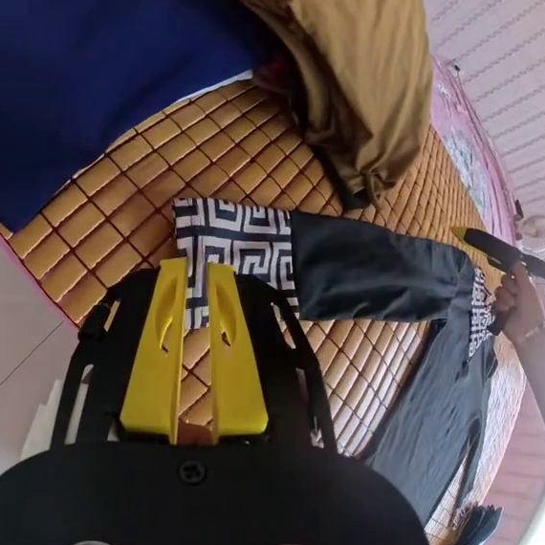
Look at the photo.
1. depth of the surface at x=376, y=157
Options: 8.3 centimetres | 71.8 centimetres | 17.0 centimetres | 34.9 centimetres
34.9 centimetres
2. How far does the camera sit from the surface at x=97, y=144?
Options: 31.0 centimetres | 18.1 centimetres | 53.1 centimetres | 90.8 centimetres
18.1 centimetres
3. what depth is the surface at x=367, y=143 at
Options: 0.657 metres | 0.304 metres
0.304 metres
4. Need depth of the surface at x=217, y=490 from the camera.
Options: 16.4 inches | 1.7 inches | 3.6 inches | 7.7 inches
1.7 inches
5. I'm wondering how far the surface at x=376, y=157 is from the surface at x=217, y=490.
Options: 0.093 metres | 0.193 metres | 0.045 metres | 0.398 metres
0.398 metres
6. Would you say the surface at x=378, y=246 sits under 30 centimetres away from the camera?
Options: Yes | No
No
